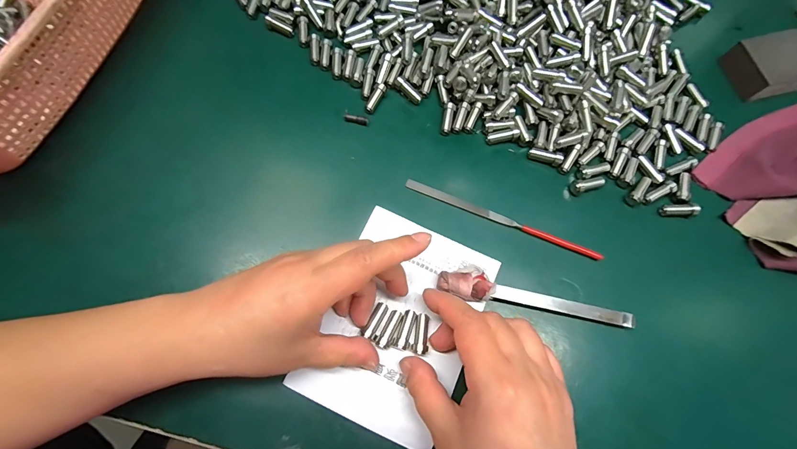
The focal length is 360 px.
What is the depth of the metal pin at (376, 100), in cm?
31.0
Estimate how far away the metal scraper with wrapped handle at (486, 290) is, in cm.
25.4
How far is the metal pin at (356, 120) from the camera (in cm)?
30.4
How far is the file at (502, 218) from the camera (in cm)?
28.1
